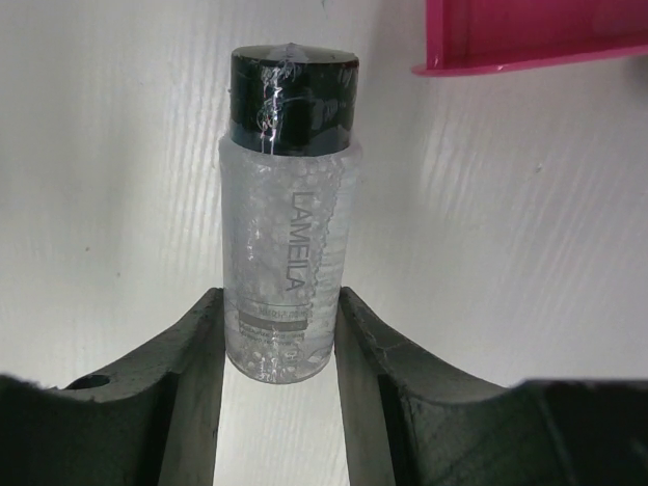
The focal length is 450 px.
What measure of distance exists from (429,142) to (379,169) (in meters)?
0.022

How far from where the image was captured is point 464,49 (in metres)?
0.167

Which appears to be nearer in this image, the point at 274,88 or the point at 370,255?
the point at 274,88

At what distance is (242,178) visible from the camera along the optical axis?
0.334ft

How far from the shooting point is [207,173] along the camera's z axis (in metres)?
0.199

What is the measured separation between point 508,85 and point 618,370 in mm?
137

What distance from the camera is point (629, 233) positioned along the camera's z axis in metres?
0.189

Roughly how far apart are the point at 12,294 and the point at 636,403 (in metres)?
0.286

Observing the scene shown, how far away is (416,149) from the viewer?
0.608 feet

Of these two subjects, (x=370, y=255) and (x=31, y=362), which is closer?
(x=370, y=255)

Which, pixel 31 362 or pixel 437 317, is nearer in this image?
pixel 437 317

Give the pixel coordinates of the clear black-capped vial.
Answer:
(287, 234)

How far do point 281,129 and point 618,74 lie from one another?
13.9cm

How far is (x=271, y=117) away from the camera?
0.311 ft

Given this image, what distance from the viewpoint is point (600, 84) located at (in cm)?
17.0

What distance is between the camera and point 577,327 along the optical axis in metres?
0.206

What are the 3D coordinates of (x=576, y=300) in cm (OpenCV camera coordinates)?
(10.8, 2.5, 20.1)

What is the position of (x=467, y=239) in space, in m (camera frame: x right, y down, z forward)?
(0.061, -0.002, 0.197)
